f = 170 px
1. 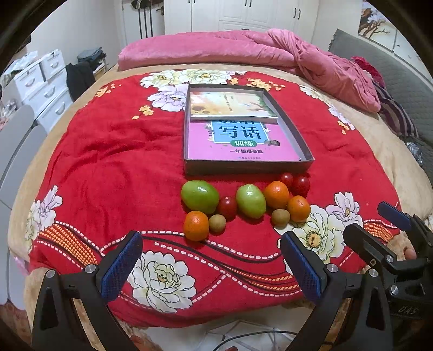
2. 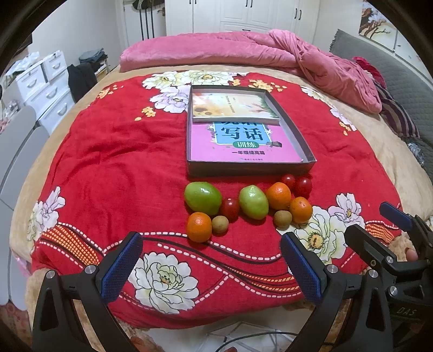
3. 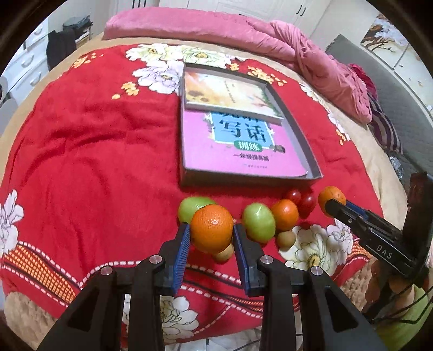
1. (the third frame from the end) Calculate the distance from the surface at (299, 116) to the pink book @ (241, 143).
0.227 metres.
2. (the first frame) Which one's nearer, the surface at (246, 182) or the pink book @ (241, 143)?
The surface at (246, 182).
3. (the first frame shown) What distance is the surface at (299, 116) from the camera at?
0.387 metres.
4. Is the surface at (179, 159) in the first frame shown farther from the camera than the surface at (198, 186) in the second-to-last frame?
Yes.
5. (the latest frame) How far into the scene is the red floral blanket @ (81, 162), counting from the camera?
0.171 metres.
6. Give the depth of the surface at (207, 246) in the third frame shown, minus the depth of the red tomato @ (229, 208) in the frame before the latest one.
-0.114 metres.
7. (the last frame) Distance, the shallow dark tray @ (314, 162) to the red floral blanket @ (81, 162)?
0.365 metres.
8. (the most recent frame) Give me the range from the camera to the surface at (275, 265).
0.072 metres.
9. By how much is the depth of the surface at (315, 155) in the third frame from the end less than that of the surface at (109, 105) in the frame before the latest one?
0.071 metres.
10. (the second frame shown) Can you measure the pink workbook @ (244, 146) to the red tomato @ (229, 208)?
0.137 metres.
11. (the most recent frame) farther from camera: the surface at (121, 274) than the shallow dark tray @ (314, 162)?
No.
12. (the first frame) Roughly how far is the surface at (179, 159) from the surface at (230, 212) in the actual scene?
0.129 metres.
